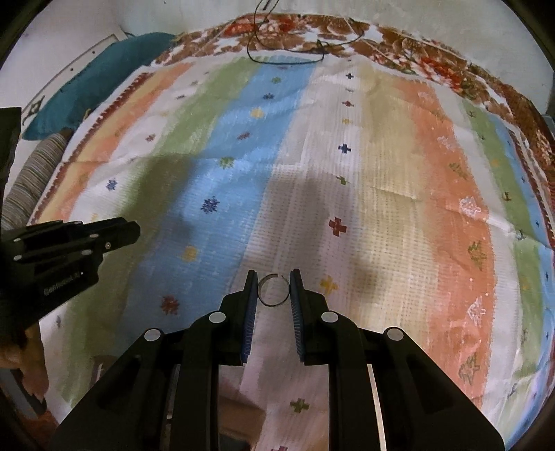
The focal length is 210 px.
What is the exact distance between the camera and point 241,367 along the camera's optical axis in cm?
15.3

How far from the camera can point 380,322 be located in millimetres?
158

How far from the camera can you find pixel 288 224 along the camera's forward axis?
209mm

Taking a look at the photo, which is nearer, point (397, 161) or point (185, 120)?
point (397, 161)

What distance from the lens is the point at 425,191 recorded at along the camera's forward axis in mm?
213

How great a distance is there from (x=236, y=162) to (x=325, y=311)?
21.5cm

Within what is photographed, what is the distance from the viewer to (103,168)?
0.284m

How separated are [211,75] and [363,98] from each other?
1.120 feet

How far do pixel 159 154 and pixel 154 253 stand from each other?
165mm

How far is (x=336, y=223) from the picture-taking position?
204 mm

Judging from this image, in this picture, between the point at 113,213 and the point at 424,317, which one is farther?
the point at 113,213

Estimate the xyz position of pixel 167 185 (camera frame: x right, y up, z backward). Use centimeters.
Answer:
(-14.3, 5.4, -24.9)

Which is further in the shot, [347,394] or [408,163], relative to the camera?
[408,163]

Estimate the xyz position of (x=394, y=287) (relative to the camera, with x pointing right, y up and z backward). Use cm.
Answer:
(10.8, -5.6, -17.0)

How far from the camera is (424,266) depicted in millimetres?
175

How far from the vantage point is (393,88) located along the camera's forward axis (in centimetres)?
32.5

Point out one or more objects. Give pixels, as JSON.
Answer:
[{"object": "thin open silver ring", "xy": [273, 290]}, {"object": "striped cushion", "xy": [31, 180]}, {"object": "teal pillow", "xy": [101, 80]}]

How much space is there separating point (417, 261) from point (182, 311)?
0.236m
